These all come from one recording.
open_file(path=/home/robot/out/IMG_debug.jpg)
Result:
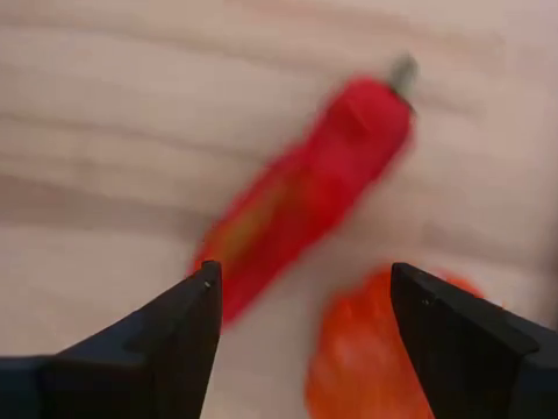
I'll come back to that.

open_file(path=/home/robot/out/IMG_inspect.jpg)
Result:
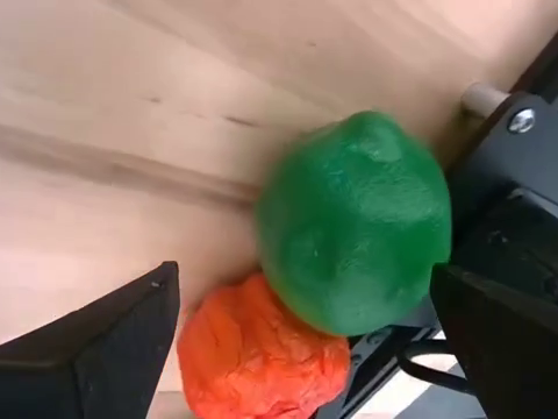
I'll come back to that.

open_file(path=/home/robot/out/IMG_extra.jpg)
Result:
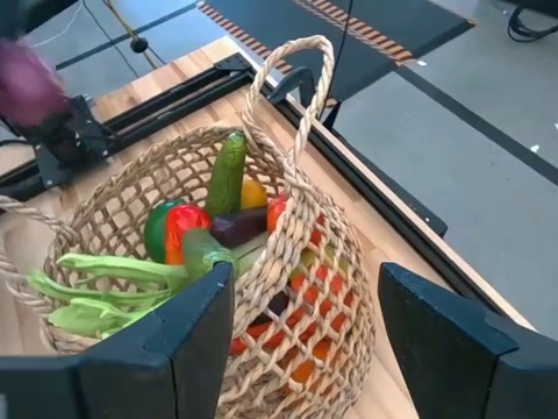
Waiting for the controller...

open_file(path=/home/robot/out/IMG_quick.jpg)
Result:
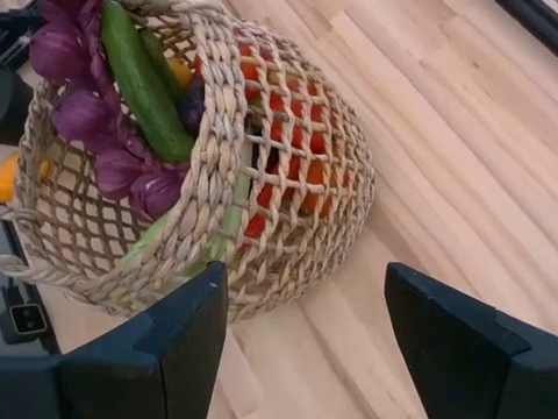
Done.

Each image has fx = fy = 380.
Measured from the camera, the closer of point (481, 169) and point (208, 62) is point (208, 62).
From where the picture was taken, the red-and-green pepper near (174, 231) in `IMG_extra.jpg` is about 16.6 inches away.
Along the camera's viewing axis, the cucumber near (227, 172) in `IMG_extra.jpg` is 16.7 inches out.
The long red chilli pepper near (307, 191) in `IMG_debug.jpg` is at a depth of 5.9 inches.
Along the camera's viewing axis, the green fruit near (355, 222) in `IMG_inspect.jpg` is 4.5 inches out.
